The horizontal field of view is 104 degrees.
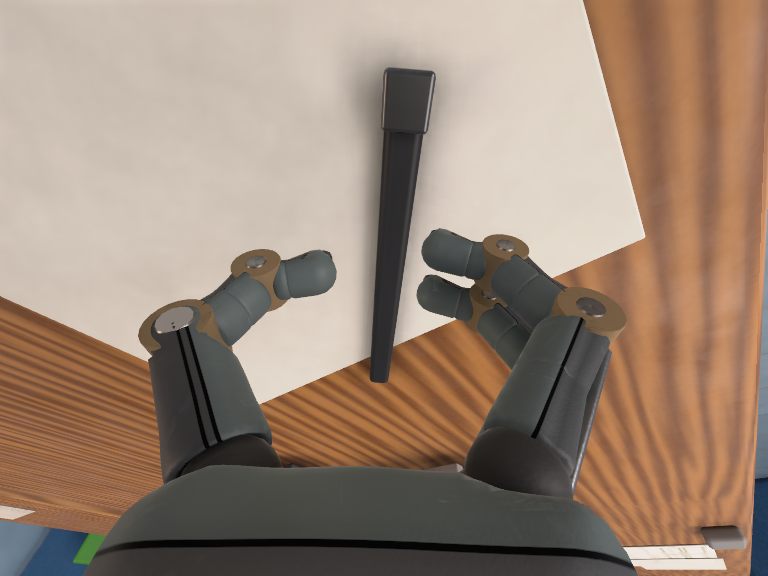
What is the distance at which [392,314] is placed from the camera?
0.19m

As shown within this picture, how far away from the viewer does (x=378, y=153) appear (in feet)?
0.42

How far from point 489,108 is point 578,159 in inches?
1.81

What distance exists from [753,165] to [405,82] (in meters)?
0.16

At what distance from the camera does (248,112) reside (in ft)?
0.40

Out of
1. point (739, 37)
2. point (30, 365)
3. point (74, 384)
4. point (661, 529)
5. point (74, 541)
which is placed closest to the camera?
point (739, 37)

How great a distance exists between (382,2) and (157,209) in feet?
0.46

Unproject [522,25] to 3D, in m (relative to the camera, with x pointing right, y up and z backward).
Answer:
(0.046, 0.087, -0.099)

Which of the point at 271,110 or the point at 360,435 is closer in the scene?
the point at 271,110

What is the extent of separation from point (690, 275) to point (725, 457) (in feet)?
1.16

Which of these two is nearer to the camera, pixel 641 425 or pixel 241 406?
pixel 241 406

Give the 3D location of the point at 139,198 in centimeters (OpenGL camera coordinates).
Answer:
(-12.3, 4.5, -15.0)

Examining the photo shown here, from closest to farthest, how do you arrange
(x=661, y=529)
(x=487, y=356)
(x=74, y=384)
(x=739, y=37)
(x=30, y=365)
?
(x=739, y=37)
(x=487, y=356)
(x=30, y=365)
(x=74, y=384)
(x=661, y=529)

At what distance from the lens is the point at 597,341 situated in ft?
0.21

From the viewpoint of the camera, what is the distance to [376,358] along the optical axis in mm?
223

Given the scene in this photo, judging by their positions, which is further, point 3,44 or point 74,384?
point 74,384

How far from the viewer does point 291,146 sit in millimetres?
129

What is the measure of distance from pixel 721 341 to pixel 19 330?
0.53 meters

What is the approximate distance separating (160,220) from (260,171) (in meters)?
0.07

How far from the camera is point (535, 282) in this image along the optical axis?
0.08 m

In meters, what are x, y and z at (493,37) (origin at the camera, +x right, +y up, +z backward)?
(0.037, 0.085, -0.102)

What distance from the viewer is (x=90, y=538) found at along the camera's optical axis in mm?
2155

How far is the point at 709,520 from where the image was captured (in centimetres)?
55.9
